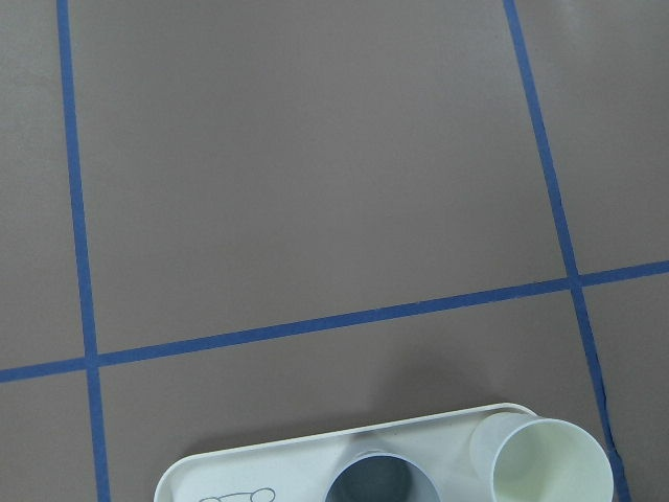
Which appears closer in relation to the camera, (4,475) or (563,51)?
(4,475)

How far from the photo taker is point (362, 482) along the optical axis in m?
0.380

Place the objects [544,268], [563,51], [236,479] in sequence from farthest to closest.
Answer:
[563,51] → [544,268] → [236,479]

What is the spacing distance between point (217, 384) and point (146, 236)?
13.6 cm

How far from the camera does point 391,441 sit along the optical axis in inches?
15.13

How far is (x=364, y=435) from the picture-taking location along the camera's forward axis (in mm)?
385

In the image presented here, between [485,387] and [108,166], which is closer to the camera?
[485,387]

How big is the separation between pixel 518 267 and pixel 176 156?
30.6 centimetres

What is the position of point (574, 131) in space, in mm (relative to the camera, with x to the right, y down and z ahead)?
(208, -107, 423)

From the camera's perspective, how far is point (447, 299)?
40.2 cm

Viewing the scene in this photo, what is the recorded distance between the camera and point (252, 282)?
0.404 m

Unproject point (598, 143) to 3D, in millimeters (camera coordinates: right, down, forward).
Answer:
(228, -96, 421)

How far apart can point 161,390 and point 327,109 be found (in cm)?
27.3

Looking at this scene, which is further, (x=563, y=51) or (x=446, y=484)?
(x=563, y=51)

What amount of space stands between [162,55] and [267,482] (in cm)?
37.2

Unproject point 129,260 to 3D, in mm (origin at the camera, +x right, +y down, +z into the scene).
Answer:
(-172, 6, 406)

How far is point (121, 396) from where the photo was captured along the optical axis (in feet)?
1.280

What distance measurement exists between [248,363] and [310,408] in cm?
6.2

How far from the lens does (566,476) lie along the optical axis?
1.123 ft

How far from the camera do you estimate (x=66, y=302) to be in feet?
1.315

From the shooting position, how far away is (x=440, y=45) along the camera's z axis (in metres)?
0.434

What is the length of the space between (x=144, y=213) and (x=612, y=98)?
0.418 meters

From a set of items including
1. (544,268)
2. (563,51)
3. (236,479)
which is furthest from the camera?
(563,51)
